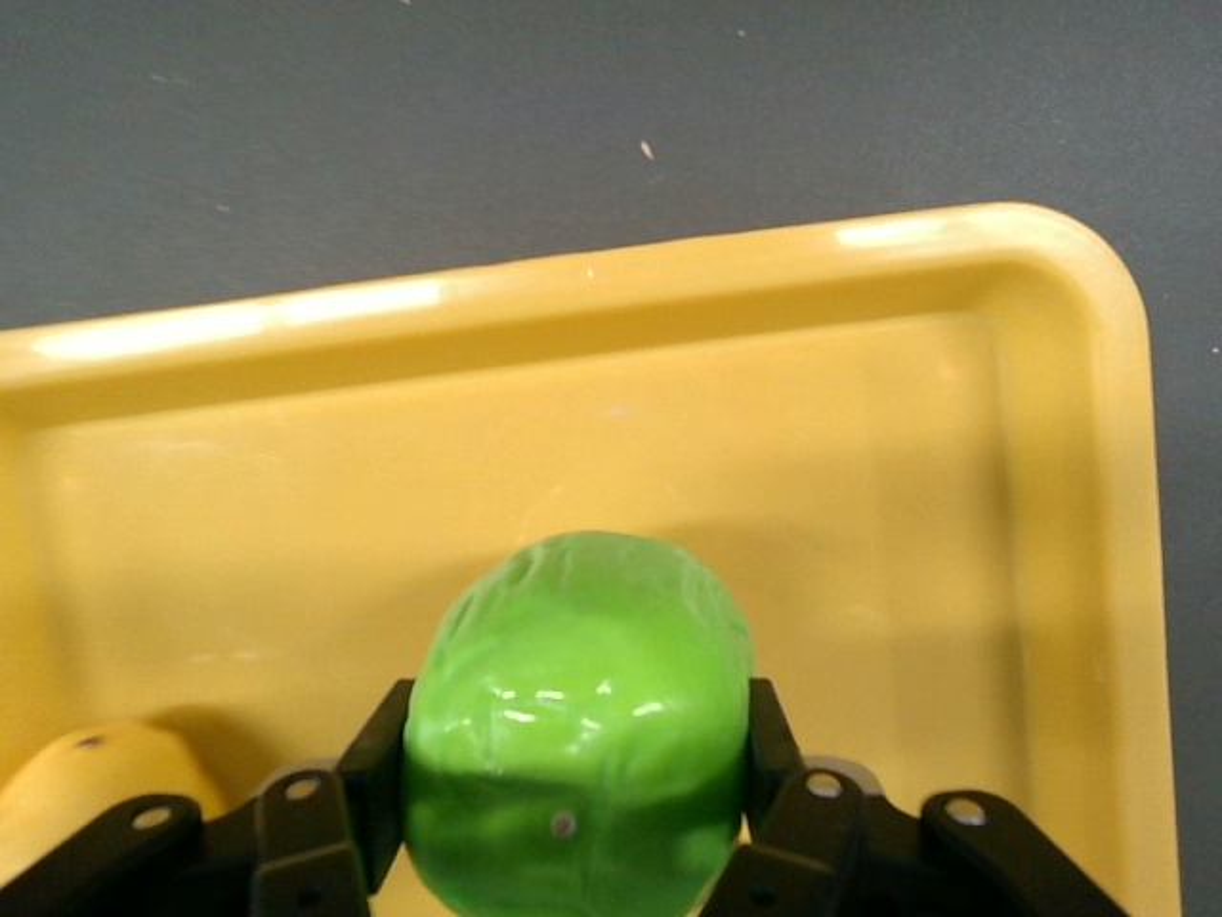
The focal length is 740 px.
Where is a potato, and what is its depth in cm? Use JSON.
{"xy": [96, 784], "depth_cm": 18.1}
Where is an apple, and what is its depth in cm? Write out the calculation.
Position in the image: (579, 717)
Endpoints: (406, 720), (747, 729)
Size in pixels = √((747 - 406)² + (729 - 720)²) = 341 px
True size ≈ 6.1 cm
Distance = focal length × true size / size in pixels = 740 × 6.1 / 341 = 13.2 cm
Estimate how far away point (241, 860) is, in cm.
10.4
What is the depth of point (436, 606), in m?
0.22
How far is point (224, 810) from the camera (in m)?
0.21
